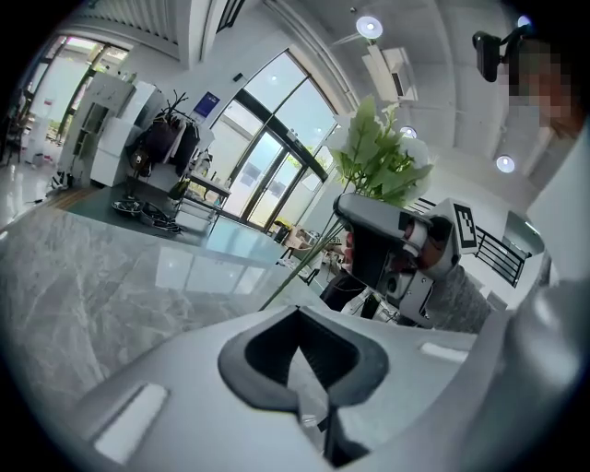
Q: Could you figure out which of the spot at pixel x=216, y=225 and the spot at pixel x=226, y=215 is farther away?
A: spot at pixel x=226, y=215
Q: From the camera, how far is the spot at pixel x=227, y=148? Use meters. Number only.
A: 2.6
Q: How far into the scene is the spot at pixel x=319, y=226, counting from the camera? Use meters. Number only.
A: 5.0
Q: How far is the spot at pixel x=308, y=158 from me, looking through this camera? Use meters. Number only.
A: 3.7
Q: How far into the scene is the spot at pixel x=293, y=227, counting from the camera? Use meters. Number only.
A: 4.2
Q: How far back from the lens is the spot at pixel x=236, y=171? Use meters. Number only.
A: 2.9
